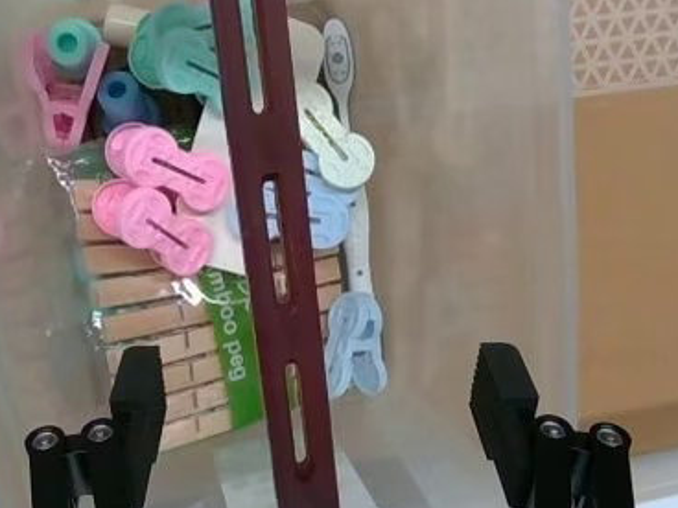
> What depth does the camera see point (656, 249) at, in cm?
Around 43.4 cm.
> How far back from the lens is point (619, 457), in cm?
Estimated at 15.0 cm.
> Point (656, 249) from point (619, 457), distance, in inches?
Just about 12.3 in.
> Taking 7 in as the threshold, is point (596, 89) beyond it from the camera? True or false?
true
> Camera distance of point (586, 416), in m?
0.446 m, roughly.
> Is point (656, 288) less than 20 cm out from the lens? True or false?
false
